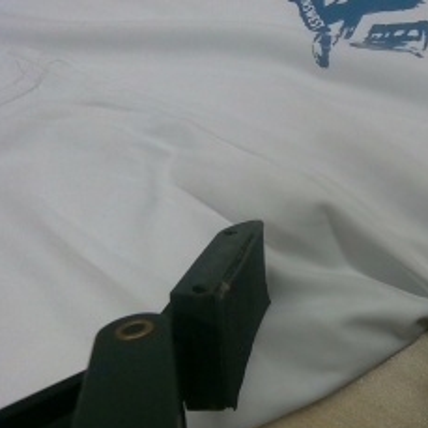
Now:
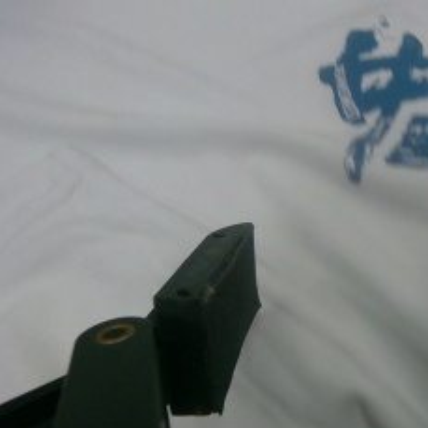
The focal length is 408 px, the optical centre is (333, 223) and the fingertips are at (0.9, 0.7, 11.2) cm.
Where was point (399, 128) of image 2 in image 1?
[360, 31]
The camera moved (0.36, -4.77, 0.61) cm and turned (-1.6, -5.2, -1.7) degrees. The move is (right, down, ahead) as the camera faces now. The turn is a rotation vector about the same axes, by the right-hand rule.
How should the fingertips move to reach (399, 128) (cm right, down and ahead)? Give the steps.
Match in image 1: (360, 31)
Lens distortion: small
Without the rotation = (360, 31) rotated by (1.6, 5.2, 1.7) degrees = (404, 16)
Parallax in y = 16 - 128 = -112 px
Pixels from centre = 16 - 223 = -207 px
Depth = (focal length * move down - pixels from centre * move ahead) / parallax = (408 * (-4.77) - (-207) * 0.61) / (-112) = (-1946.16 - (-126.27)) / (-112) = -1819.89 / (-112) = 16.2 cm
Right of the camera = (x - centre x) * depth / focal length = (399 - 333) * 16.2 / 408 = 2.6 cm
Down from the camera = (y - centre y) * depth / focal length = (128 - 223) * 16.2 / 408 = -3.8 cm
From the fingertips = (right, down, depth) - fingertips = (2.6, -3.8, 16.2) - (0.9, 0.7, 11.2) = (1.7, -4.5, 5.0) cm
Would the fingertips close on that exact spot? no
